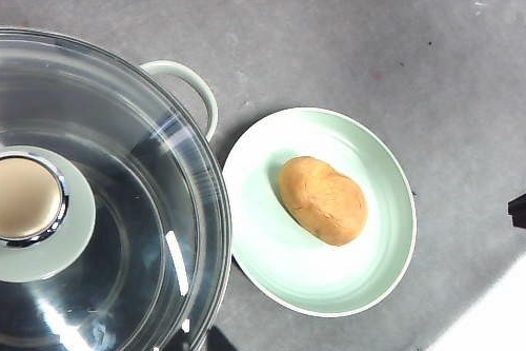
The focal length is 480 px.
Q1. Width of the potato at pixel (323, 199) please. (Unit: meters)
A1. About 0.060m

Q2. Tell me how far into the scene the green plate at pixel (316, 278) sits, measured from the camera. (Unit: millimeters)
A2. About 466mm

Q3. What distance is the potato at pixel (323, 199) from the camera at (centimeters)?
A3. About 43.1cm

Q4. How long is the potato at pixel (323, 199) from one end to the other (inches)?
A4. About 3.6in

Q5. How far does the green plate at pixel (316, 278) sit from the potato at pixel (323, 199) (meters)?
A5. About 0.083m

